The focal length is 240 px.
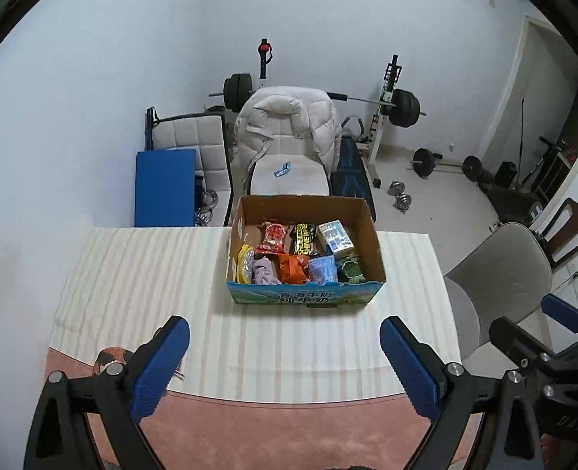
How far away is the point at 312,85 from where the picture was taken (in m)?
1.959

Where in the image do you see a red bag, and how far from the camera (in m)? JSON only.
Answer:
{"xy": [274, 237], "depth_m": 0.642}

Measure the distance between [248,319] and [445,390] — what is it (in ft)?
1.721

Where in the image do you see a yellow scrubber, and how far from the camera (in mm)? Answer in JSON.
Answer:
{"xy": [243, 265], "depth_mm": 570}

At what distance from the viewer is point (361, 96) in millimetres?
2018

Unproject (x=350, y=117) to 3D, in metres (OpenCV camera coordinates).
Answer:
(0.614, -1.164, 2.150)

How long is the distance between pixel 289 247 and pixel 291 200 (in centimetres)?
12.4

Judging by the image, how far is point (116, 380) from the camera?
0.057 metres

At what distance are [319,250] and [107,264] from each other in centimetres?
64.9

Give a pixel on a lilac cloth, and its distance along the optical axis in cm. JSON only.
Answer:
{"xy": [264, 272], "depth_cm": 55.9}

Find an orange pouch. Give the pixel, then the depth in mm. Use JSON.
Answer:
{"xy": [292, 269], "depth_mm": 570}

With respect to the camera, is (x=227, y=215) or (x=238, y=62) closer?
(x=227, y=215)

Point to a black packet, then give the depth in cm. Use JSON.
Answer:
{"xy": [306, 237], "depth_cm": 65.2}

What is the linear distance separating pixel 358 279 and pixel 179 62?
1.669 m

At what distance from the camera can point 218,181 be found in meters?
1.236

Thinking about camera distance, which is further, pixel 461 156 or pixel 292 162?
pixel 461 156

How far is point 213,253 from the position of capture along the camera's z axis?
0.648 meters

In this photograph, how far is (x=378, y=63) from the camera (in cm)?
171.8

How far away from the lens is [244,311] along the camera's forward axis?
551 millimetres

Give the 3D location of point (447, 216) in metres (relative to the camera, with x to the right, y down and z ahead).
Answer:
(1.507, -0.185, 1.944)

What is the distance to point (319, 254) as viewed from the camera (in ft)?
2.057

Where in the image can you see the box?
[306,297]

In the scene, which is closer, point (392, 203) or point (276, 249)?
point (276, 249)
